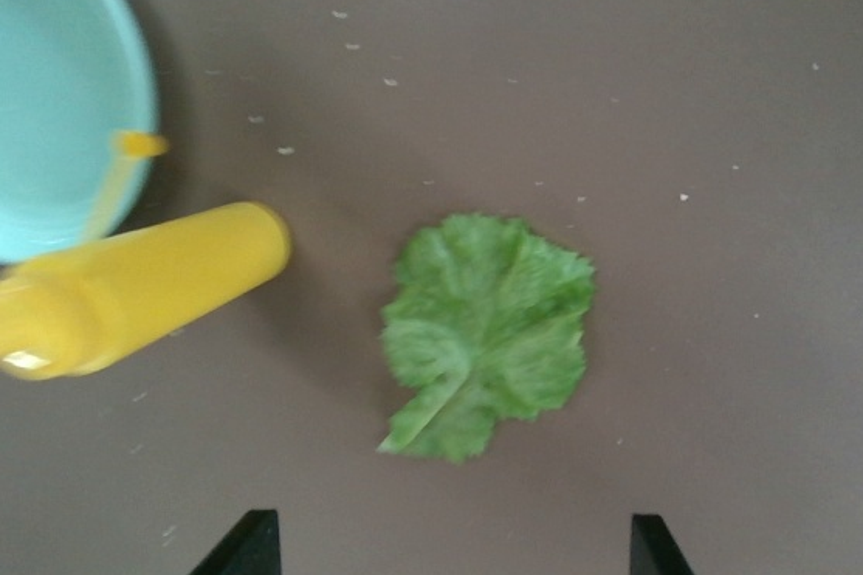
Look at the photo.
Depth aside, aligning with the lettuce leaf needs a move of 0.4 cm right and 3.2 cm up.
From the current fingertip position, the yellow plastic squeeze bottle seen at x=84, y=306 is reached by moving 13.7 cm left, 5.5 cm up and 5.6 cm forward.
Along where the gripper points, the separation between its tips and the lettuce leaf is 17.6 cm.
